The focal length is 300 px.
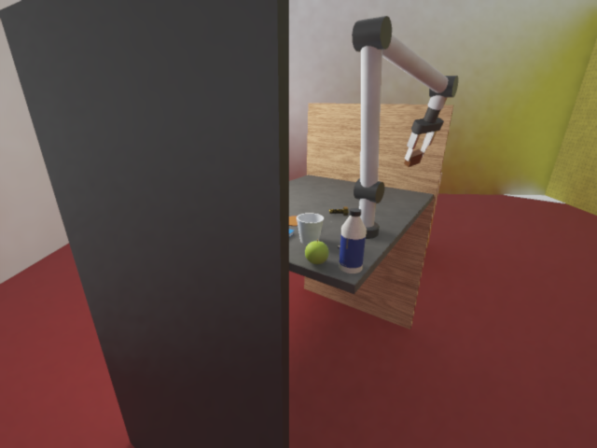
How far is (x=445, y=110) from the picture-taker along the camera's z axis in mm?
1343

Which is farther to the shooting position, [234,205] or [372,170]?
[372,170]

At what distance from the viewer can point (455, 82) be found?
101.0cm

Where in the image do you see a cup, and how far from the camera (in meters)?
(310, 229), 0.905 meters

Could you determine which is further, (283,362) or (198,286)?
(198,286)

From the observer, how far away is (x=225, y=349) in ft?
1.823

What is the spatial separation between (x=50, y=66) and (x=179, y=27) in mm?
408

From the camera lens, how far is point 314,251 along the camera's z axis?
79.1 cm

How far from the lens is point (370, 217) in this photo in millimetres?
971

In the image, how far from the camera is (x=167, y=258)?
57.0cm

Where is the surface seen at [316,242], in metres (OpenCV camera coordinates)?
(0.049, 0.049, 0.813)

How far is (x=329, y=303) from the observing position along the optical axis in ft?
6.588

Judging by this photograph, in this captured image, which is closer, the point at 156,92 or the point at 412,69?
the point at 156,92

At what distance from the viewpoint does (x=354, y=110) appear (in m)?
1.570

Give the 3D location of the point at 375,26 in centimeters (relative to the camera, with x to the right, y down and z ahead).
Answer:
(18.2, -46.7, 70.9)

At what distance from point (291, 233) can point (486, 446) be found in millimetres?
1152

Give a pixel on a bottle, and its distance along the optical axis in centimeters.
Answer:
(353,243), 74.9 centimeters

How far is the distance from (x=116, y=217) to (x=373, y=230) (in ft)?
2.343

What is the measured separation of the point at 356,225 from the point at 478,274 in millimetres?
2108
